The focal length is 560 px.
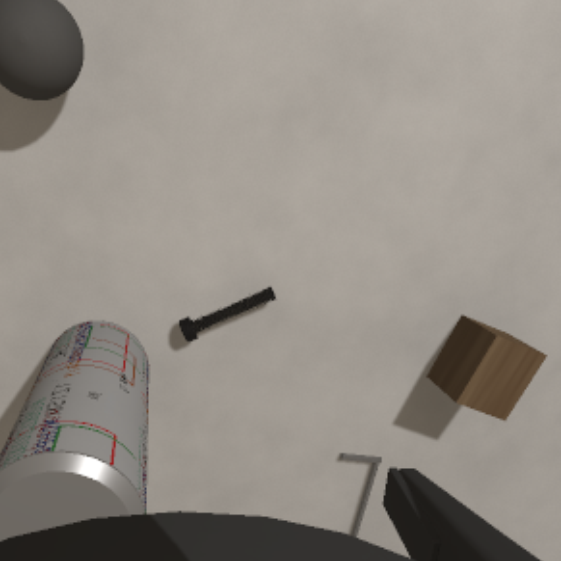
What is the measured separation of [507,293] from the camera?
324mm

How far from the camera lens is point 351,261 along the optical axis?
0.300 meters

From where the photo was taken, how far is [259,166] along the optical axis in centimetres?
27.8

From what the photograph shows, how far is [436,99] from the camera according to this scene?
0.949 ft

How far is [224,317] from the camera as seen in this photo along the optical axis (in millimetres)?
284

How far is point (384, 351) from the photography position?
31.8cm

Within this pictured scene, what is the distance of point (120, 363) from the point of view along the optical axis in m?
0.234

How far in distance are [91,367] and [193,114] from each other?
126 mm

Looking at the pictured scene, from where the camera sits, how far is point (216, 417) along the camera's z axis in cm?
30.6

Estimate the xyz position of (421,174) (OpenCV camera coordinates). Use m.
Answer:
(0.067, -0.051, 0.297)

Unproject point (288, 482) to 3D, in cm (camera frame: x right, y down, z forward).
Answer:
(0.4, 12.1, 32.7)
